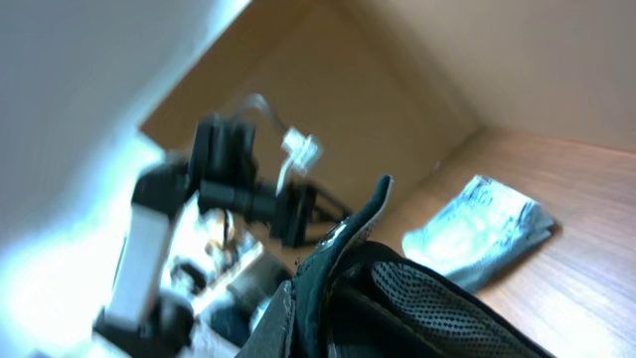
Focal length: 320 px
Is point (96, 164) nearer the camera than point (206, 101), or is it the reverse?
Point (206, 101)
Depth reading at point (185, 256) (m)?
~2.24 m
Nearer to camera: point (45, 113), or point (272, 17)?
Point (272, 17)
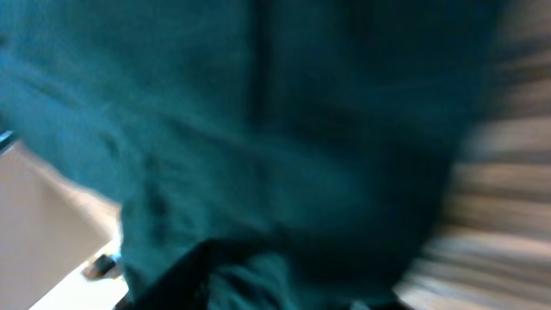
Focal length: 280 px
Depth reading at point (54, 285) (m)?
~0.80 m
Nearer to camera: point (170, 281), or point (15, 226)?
Point (170, 281)
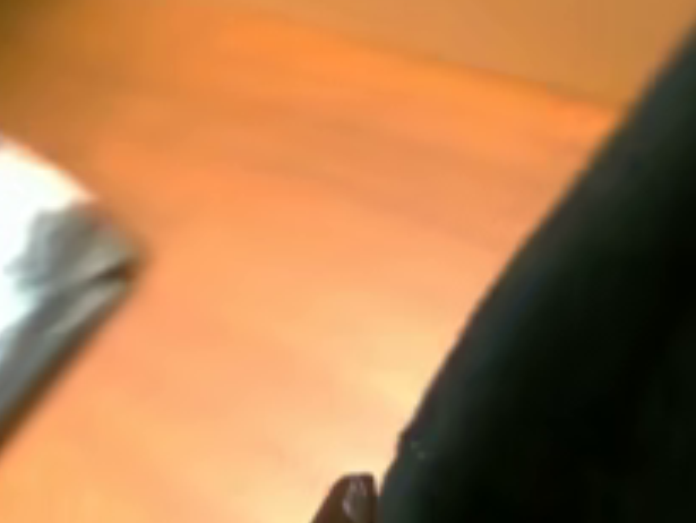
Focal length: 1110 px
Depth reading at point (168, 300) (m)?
~0.63 m
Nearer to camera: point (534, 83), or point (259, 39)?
Point (534, 83)
